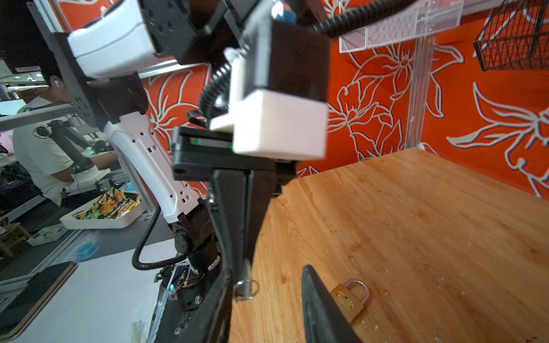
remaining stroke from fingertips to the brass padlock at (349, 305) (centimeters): 11.7
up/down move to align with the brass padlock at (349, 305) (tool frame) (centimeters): 23.8 down
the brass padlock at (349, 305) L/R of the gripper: right
